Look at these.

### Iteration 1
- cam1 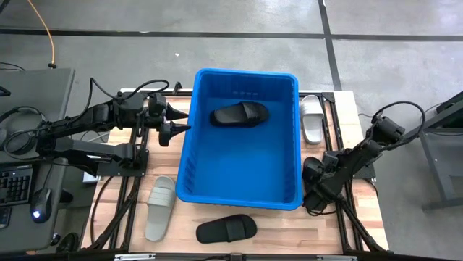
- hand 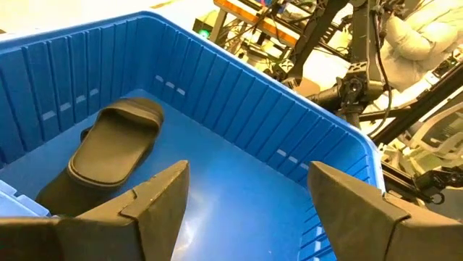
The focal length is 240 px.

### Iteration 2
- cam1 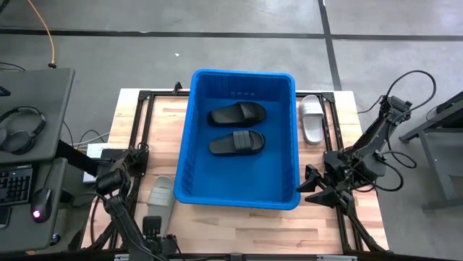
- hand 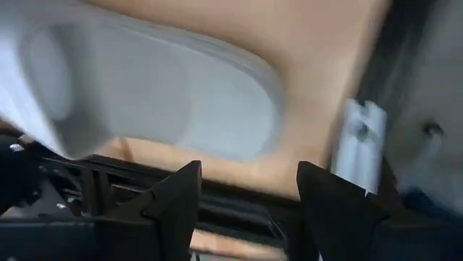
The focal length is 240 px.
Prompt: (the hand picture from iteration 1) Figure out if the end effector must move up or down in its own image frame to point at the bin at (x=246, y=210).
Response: Down, in the camera frame.

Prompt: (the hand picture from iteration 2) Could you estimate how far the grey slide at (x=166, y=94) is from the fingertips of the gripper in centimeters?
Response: Roughly 9.2 cm.

